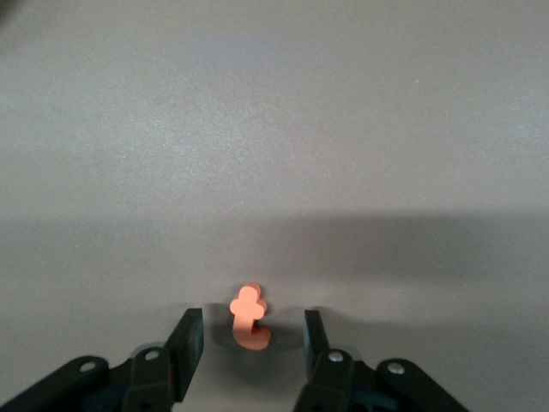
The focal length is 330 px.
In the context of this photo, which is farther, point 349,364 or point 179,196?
point 179,196

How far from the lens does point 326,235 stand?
0.523ft

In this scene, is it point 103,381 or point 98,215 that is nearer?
point 103,381

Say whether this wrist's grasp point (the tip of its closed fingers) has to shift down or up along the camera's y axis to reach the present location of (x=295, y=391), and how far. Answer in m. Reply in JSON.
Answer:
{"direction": "down", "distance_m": 0.033}

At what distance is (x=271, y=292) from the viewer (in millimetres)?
164

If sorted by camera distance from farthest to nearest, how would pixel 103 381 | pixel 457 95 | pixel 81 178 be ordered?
pixel 81 178
pixel 457 95
pixel 103 381

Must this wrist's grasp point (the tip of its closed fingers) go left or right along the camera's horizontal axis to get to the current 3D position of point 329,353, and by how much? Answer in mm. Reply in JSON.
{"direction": "right", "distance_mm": 29}

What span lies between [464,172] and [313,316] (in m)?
0.095

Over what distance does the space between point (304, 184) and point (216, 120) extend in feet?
0.175

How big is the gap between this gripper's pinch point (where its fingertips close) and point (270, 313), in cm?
1.1

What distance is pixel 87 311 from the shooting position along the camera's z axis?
17.5cm

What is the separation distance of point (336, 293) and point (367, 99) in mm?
93

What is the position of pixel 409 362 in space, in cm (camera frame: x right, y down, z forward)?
(4.4, 5.1, 10.8)

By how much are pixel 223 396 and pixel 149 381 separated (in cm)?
8.3

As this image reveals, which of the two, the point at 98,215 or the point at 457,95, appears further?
the point at 98,215

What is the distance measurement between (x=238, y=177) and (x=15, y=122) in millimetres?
124

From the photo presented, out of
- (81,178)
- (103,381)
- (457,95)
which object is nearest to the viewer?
(103,381)

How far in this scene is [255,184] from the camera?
0.531 ft

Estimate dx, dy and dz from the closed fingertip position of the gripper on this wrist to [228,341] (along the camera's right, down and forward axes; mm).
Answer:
(-14, 8, 4)

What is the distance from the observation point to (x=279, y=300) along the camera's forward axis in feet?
0.537

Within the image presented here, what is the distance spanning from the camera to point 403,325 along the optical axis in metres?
0.158

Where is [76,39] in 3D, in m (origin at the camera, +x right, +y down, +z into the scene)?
(-0.102, -0.086, 0.168)

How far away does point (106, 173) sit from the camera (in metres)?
0.170

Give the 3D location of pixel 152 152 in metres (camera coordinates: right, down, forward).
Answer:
(-0.063, -0.028, 0.167)

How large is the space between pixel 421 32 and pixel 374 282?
11.8 centimetres

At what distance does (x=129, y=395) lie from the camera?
0.090 metres

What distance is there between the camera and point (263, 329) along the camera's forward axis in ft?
0.537
